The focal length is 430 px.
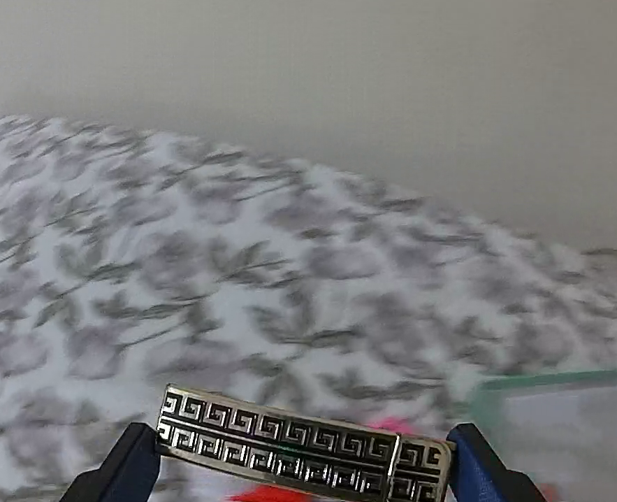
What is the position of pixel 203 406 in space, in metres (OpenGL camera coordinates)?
(-0.028, -0.041, -0.105)

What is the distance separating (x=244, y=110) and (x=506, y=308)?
37.2 cm

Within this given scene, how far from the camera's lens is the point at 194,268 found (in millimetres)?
376

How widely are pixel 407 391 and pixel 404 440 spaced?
0.228 metres

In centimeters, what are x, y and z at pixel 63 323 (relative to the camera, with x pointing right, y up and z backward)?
(-20.9, -5.6, -32.1)

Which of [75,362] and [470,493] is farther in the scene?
[75,362]

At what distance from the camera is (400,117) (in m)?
0.460

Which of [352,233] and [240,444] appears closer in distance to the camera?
[240,444]

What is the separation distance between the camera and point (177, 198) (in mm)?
438

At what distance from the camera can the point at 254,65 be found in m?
0.467

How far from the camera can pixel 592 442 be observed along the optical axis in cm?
28.6

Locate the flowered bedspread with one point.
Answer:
[21, 338]

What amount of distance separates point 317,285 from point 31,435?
26.8 centimetres

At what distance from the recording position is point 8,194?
43.1cm

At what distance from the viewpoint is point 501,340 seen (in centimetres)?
35.2

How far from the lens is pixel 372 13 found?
0.396m

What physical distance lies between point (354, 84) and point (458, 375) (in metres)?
0.319

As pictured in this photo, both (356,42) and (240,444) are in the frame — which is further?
(356,42)
